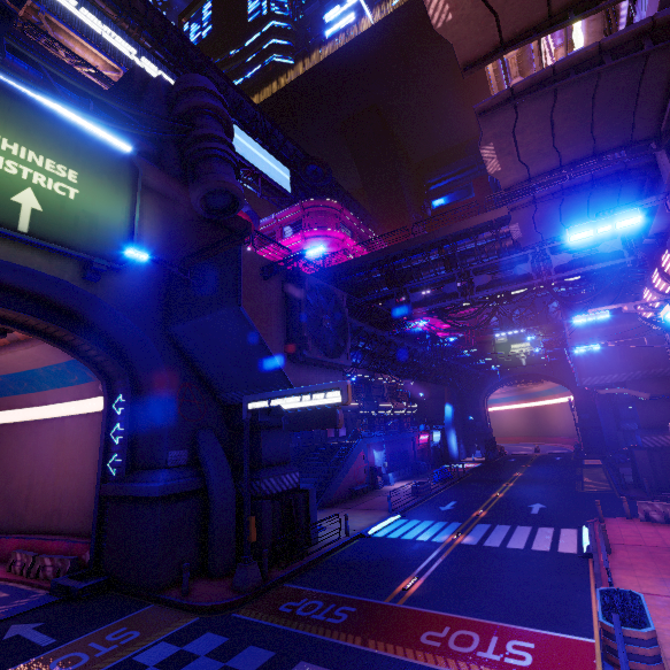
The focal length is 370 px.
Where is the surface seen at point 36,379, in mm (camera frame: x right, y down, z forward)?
(-17612, 2631, 22314)

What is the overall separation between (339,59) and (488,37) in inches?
3234

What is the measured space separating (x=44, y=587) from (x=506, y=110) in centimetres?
2472

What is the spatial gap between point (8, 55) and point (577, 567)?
29.4 meters

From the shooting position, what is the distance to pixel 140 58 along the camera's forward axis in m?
36.5

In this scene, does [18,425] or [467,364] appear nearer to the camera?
[18,425]

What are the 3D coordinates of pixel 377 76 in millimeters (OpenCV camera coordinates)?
(8085, -48524, 68453)

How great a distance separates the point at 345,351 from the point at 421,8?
245 ft

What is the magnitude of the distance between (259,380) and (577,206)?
48.0 feet

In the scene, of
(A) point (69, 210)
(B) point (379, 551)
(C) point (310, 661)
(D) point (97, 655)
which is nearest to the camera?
(C) point (310, 661)

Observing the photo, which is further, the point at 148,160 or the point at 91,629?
the point at 148,160

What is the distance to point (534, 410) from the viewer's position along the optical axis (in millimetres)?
78143

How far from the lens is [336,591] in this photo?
44.7 ft

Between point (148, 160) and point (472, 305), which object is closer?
point (148, 160)

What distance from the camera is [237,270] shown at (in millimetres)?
15393

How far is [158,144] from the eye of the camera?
19242 mm

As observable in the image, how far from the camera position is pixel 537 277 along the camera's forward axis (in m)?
24.5

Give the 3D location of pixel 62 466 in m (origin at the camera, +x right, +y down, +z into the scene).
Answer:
(-15.39, 7.41, 21.38)

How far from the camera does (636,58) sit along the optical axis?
7.14 meters

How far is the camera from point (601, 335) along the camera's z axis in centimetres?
2464

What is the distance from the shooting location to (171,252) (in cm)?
1859

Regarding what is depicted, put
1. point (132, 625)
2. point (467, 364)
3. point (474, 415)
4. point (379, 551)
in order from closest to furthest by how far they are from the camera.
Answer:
1. point (132, 625)
2. point (379, 551)
3. point (467, 364)
4. point (474, 415)

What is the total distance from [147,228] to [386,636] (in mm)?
18584
